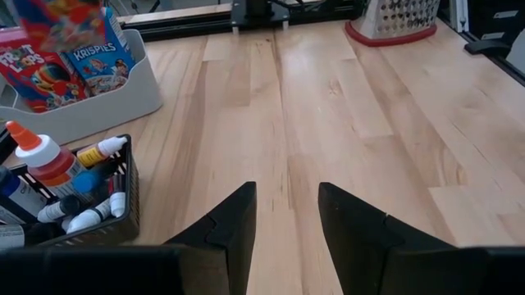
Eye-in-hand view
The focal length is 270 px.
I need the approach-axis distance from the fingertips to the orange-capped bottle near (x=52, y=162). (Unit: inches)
4.6
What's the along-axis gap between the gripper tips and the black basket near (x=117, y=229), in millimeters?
100
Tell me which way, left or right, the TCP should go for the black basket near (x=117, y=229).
left
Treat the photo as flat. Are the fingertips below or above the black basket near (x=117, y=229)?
Above.
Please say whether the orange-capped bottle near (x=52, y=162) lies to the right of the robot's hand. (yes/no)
No.
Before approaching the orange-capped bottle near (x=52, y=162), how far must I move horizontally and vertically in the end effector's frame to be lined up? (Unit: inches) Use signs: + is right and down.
[-7.8, 1.3]
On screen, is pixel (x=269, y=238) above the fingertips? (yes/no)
No.
